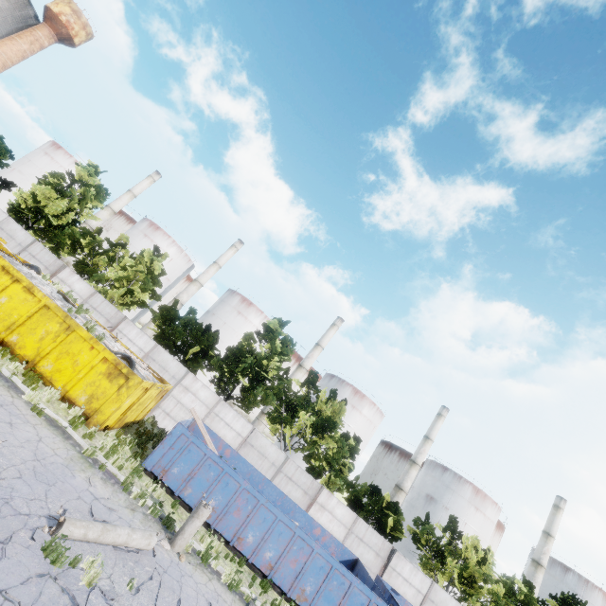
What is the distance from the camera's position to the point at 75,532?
7.00 meters

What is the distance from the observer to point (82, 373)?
13008 millimetres

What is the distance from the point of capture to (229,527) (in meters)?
12.4

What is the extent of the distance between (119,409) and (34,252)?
15829 millimetres

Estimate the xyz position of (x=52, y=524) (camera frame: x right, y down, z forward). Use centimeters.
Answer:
(-589, 520, 712)

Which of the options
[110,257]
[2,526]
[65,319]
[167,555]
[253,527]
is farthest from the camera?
[110,257]

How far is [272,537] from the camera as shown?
1254 centimetres

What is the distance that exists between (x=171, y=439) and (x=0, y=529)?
708 cm

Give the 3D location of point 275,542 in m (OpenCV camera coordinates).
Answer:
(-1.15, 9.86, 12.50)

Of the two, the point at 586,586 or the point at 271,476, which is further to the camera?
the point at 586,586

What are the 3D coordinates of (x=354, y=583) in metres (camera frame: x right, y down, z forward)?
(2.12, 11.52, 12.44)

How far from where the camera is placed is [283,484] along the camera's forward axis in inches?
759

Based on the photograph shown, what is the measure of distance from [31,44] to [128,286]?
78229mm

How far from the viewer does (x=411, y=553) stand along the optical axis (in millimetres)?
47312

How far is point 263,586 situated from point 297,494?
26.0 ft

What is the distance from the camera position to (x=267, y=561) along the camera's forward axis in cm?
1226

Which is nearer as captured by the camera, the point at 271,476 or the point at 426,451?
the point at 271,476

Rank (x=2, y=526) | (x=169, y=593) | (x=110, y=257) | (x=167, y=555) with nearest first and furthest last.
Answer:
(x=2, y=526), (x=169, y=593), (x=167, y=555), (x=110, y=257)

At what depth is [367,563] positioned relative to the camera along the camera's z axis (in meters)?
18.7

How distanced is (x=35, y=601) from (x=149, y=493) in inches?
221

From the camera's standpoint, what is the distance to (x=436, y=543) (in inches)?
918

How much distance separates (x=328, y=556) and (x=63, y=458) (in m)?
10.7
